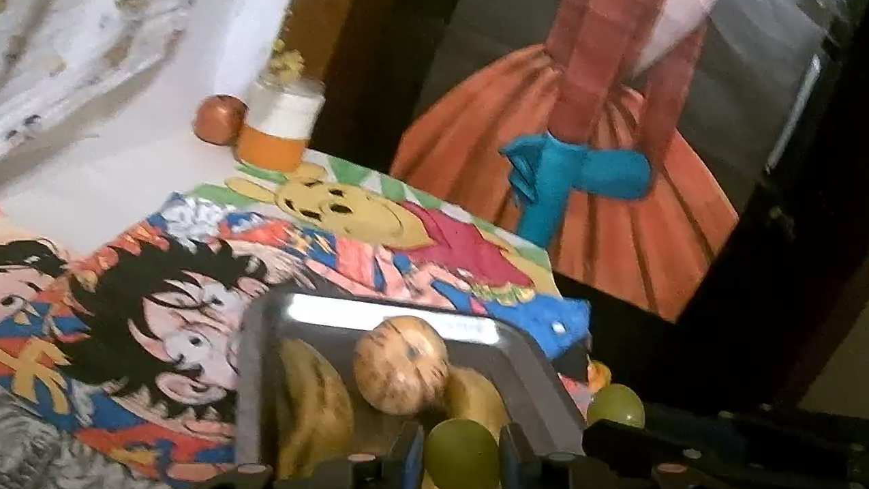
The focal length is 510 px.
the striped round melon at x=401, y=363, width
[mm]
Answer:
49
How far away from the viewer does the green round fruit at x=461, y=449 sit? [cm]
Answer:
14.9
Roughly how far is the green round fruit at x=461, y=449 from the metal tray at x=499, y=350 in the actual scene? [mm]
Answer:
220
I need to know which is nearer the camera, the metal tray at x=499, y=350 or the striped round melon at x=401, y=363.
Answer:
striped round melon
